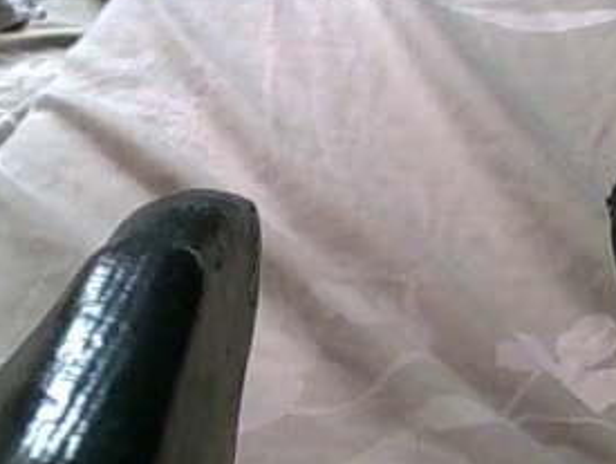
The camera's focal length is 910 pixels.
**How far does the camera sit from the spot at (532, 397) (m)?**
The spot at (532, 397) sits about 0.233m away.

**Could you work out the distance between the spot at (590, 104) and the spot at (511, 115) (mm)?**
Around 32mm, point to point.

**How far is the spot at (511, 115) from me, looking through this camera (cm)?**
Roughly 34.2cm.

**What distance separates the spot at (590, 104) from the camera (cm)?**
It's roughly 34.2cm from the lens.

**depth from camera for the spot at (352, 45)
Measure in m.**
Around 0.410m.

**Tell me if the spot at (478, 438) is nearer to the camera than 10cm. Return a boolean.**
False

